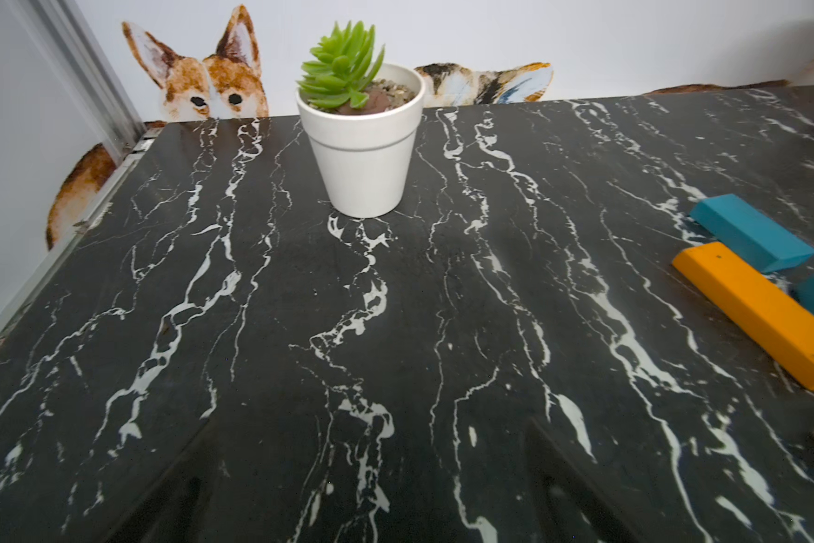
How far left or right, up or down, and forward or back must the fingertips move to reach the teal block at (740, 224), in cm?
Head 26.3 cm to the right, 0.6 cm up and 14.6 cm forward.
